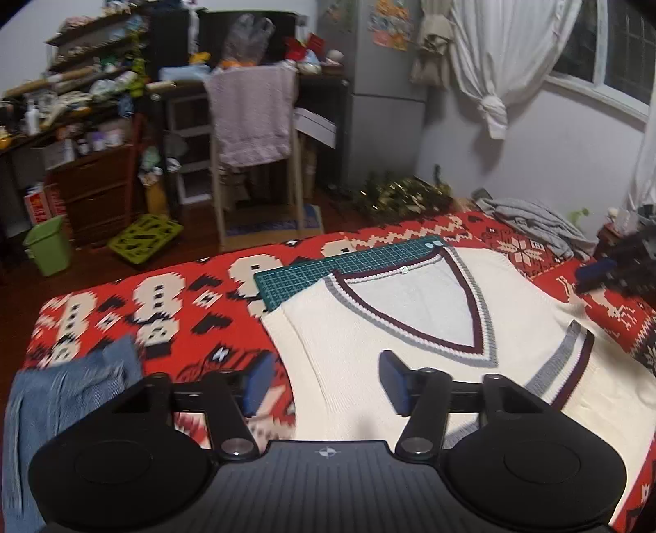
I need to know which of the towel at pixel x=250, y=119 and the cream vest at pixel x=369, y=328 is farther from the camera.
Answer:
the towel
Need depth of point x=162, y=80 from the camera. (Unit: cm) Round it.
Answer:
about 96 cm
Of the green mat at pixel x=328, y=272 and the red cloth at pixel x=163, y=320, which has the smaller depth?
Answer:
the red cloth
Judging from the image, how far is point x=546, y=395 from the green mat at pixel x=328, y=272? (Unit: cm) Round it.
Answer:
about 29 cm
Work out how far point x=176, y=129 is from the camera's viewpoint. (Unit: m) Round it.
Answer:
about 1.37 m
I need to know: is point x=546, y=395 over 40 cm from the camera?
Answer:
no
